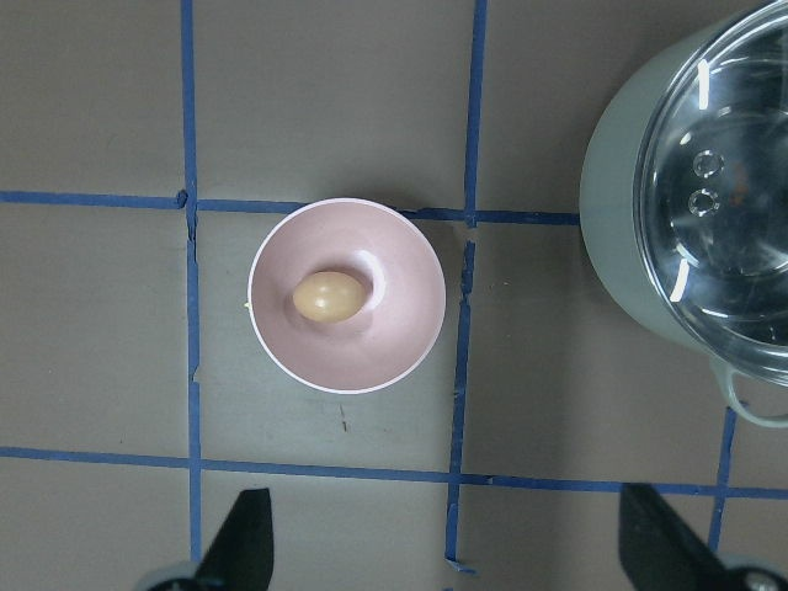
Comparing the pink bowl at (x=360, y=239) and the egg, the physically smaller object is the egg.
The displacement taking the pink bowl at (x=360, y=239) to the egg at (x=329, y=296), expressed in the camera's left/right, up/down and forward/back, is 0.9 inches to the left, 1.9 inches down and 0.6 inches back.
